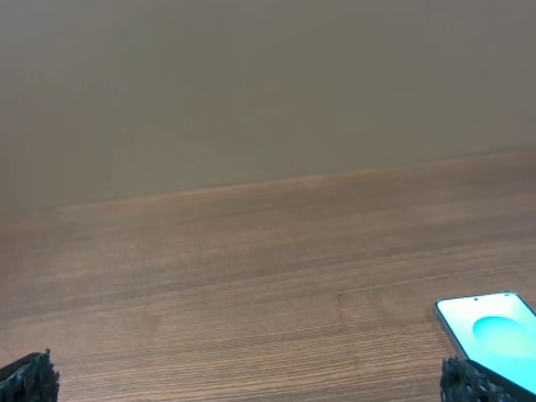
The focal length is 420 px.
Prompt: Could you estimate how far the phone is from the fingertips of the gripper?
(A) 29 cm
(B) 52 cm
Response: (A)

